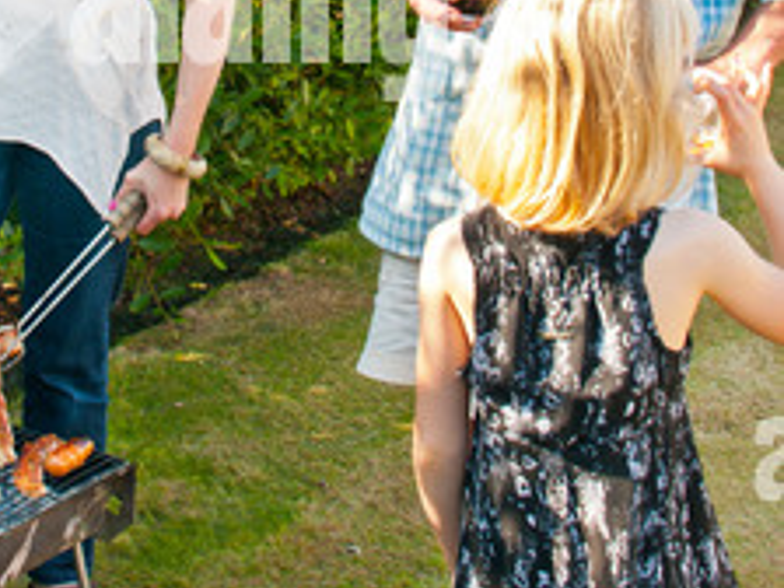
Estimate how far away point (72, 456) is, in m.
2.967
